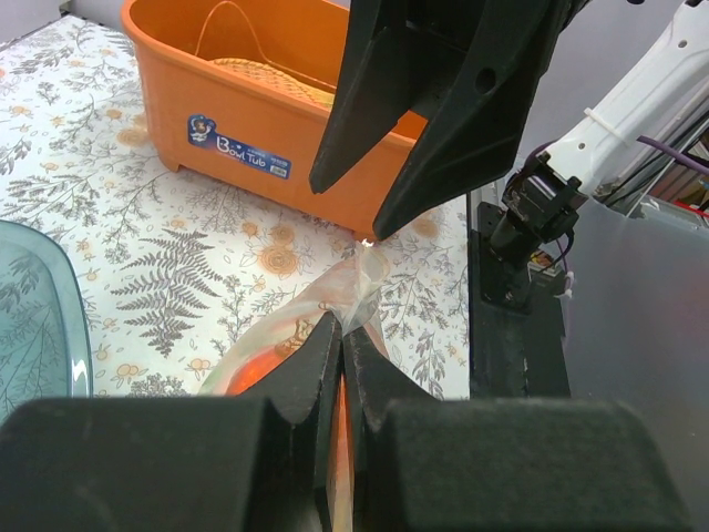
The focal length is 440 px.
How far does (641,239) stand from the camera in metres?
0.744

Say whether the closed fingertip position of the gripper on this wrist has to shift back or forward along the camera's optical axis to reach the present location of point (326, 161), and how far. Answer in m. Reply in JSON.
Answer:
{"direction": "forward", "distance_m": 0.065}

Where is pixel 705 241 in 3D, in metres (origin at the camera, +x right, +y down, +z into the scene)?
(0.672, -0.054, 0.802)

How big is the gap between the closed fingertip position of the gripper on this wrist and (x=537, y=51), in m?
0.127

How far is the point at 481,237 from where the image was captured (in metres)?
0.615

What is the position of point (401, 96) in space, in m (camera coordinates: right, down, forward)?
(0.030, -0.093, 0.232)

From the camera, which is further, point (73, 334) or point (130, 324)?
point (130, 324)

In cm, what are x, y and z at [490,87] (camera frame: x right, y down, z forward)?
(5.6, -7.1, 16.8)

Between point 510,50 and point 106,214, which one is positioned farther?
point 106,214

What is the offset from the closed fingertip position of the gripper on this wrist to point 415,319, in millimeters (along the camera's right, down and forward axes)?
(81, 39, 347)

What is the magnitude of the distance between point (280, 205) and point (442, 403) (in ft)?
1.762

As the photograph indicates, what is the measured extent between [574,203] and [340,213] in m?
0.267

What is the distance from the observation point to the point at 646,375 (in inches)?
21.23

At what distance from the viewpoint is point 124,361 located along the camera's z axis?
1.234 feet

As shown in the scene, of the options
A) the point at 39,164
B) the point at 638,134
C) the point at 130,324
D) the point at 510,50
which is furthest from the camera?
the point at 39,164

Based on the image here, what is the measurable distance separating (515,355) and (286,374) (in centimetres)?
46.7

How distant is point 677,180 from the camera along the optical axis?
3.195ft

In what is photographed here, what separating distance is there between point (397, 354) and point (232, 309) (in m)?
0.177

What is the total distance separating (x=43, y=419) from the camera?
0.106 feet

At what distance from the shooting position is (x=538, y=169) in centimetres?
49.7

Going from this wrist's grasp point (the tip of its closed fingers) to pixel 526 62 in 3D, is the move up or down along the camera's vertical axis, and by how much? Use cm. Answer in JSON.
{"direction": "up", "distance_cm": 9.9}

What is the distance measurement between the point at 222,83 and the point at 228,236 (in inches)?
6.47

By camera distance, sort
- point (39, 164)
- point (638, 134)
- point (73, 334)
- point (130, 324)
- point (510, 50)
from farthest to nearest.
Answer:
point (39, 164) > point (638, 134) > point (130, 324) > point (73, 334) > point (510, 50)

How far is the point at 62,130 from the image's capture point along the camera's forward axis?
53.5 centimetres

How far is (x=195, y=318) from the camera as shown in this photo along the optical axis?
0.421 m
